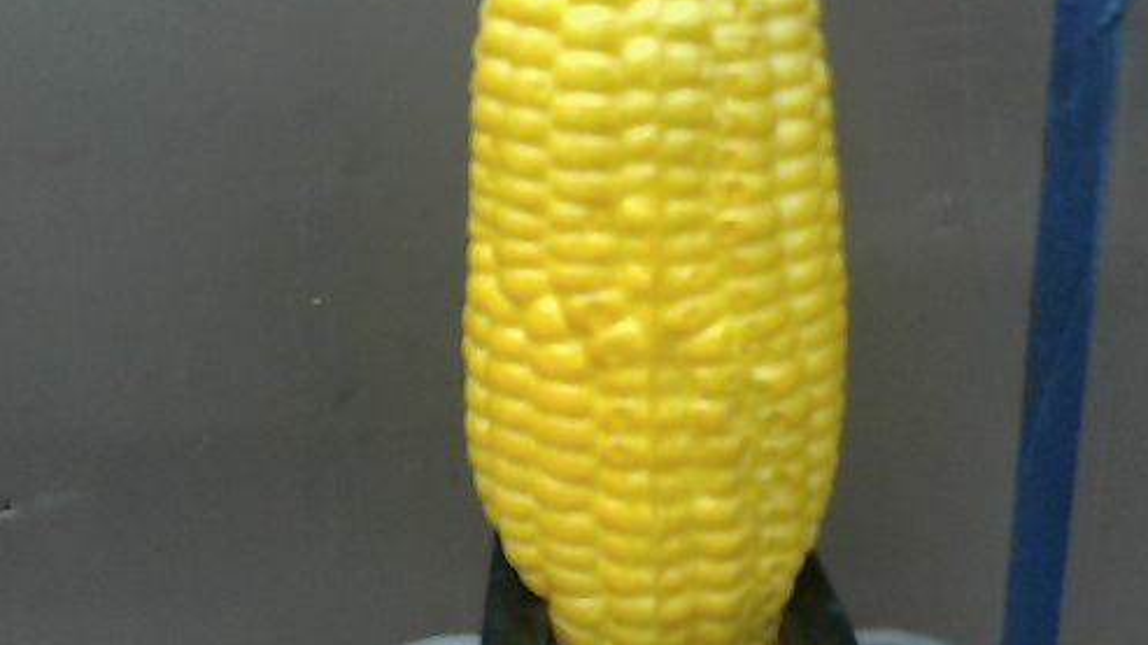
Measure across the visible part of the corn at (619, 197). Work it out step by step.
True size ≈ 4.1 cm
Edge pixels: (471, 197), (837, 197)
Apparent size = 837 - 471 = 366 px
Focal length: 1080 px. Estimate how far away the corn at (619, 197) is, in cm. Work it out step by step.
Distance = focal length × true size / apparent size = 1080 × 4.1 / 366 = 12.1 cm
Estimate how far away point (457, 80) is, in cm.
17.2
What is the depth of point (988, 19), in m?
0.162
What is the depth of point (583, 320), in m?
0.115
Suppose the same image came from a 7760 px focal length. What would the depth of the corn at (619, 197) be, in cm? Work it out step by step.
Distance = focal length × true size / apparent size = 7760 × 4.1 / 366 = 86.9 cm
